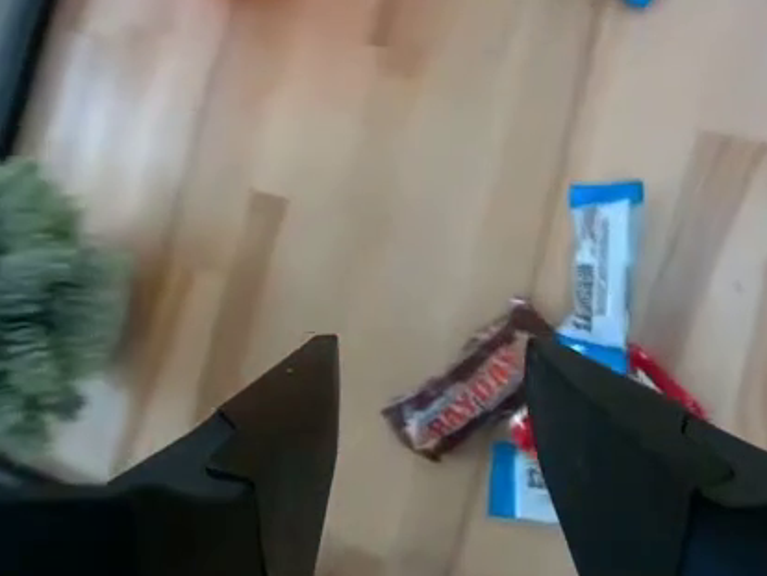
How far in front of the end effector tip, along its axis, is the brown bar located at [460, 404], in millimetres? 144 mm
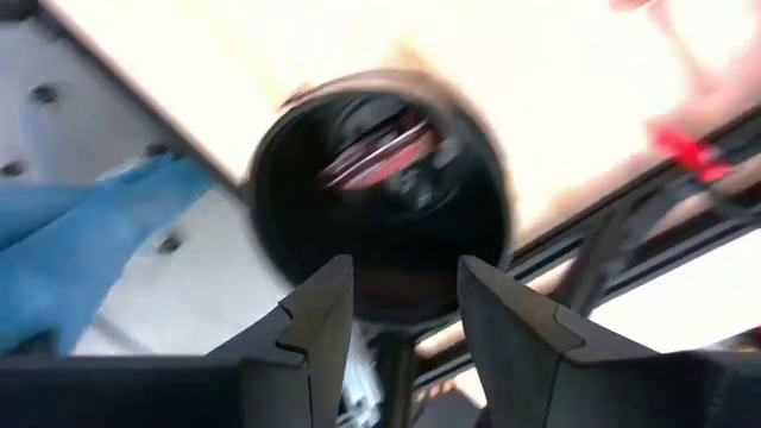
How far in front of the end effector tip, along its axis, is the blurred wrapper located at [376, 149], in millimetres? 183 mm
